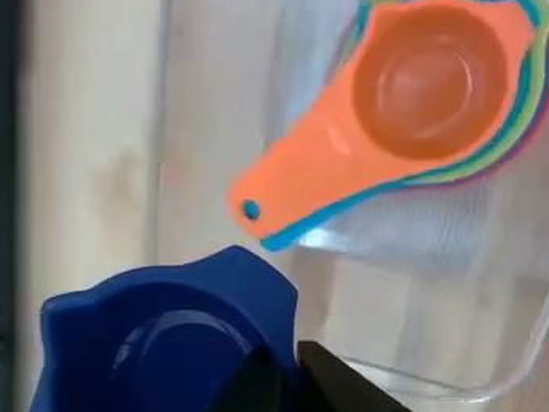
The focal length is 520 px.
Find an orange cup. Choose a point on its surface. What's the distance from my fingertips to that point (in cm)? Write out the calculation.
Where the fingertips would meet: at (287, 367), depth ≈ 11.0 cm
Orange cup: at (406, 114), depth ≈ 19.9 cm
Forward = object depth − fingertip depth = 19.9 − 11.0 = 8.9 cm
Right of the fingertips ≈ 5.4 cm
Down from the fingertips ≈ -8.2 cm
Total distance = √(forward² + right² + down²) = √(8.9² + 5.4² + (-8.2)²) = 13.3 cm
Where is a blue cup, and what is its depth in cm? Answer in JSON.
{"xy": [150, 336], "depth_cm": 12.6}
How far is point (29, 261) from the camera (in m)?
0.390
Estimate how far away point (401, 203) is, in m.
0.281
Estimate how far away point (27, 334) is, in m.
0.410
